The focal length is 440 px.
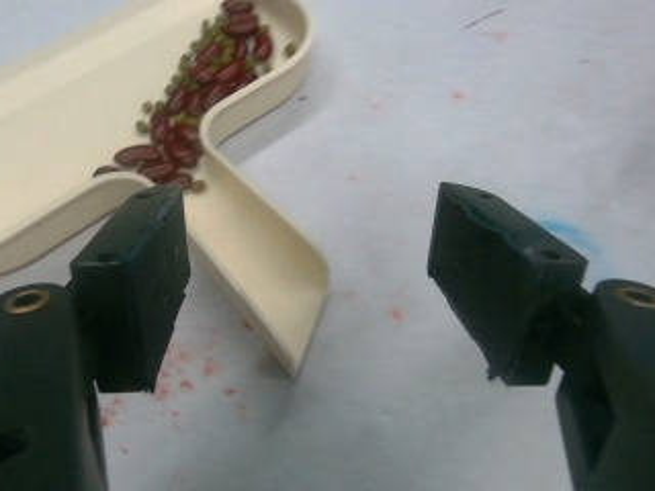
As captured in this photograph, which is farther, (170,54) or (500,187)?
(170,54)

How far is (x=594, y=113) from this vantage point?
0.186 meters

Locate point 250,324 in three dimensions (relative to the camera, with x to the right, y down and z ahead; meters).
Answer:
(-0.024, 0.024, 0.135)

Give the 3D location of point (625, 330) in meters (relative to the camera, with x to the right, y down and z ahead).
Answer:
(0.042, 0.012, 0.067)

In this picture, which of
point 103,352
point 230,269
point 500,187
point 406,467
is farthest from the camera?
point 500,187

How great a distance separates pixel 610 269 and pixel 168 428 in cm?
14.7

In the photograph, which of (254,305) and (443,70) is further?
(443,70)

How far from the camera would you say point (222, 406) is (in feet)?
0.409

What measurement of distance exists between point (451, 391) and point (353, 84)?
0.125 m

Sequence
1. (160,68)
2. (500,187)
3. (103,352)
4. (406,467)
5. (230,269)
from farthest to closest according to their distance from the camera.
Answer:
(160,68) → (500,187) → (230,269) → (406,467) → (103,352)

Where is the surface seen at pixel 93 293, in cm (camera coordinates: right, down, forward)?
(-4.0, 0.8, 7.1)

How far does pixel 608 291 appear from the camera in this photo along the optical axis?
0.248 ft

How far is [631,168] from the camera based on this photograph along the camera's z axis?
0.174m

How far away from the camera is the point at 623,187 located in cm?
17.0

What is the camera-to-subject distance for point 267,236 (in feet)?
0.496

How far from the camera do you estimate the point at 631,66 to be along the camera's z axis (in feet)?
0.655

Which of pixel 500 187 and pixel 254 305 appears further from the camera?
pixel 500 187

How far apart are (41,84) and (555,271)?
0.205 meters

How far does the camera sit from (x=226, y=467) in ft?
0.386

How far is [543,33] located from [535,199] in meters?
0.092

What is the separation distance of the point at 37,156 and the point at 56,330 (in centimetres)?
13.1

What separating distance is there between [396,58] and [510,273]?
0.144m

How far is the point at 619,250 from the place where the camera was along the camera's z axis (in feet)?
0.515
